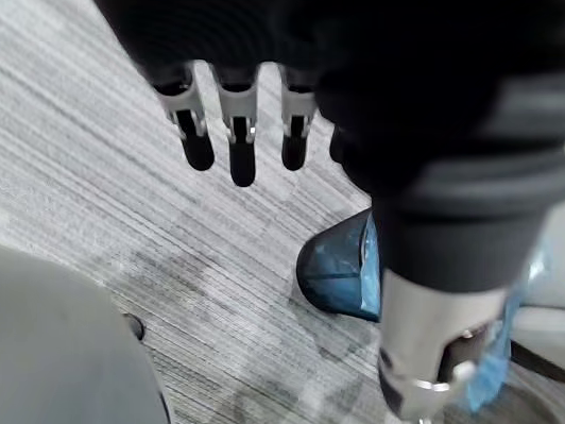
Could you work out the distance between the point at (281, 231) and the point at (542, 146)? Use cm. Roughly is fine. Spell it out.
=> fifty-five centimetres
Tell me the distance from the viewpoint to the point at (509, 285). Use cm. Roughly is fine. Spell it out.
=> seven centimetres
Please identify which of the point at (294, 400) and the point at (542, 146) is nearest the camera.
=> the point at (542, 146)
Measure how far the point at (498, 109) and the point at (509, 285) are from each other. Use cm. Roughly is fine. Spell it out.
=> four centimetres
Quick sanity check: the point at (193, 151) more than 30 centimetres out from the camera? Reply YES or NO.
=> NO
